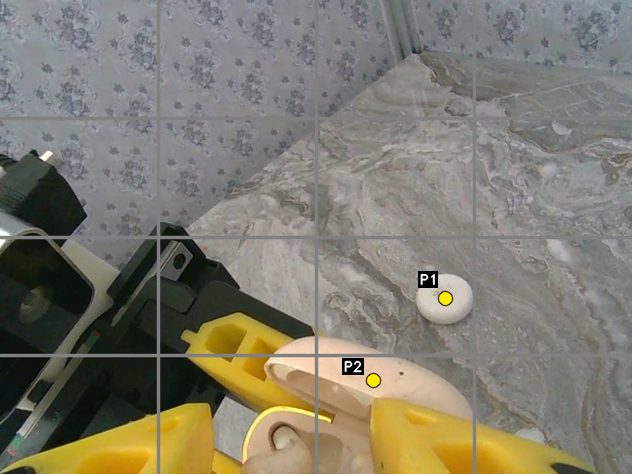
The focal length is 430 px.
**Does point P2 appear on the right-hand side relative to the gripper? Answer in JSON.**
{"value": true}

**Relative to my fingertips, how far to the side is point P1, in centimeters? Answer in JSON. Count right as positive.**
{"right_cm": 14.1}

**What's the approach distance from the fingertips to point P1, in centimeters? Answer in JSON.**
{"value_cm": 25.5}

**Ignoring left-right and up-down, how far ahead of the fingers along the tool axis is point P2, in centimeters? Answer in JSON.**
{"value_cm": 0.7}

